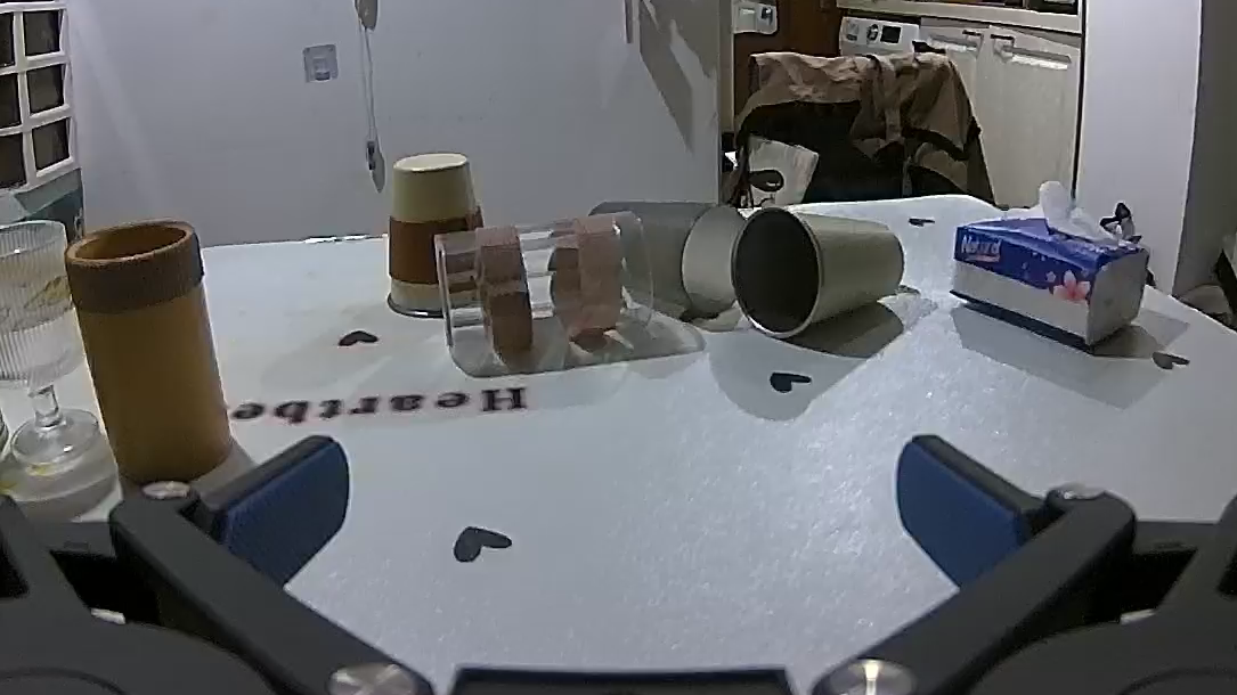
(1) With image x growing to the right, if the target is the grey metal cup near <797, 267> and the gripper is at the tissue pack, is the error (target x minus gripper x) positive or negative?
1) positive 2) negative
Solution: 2) negative
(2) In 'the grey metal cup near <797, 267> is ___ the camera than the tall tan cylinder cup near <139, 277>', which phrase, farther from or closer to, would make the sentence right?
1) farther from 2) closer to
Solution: 1) farther from
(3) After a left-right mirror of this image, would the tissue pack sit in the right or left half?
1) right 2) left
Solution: 2) left
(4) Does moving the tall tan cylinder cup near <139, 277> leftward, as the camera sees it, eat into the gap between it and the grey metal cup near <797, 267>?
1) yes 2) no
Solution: 2) no
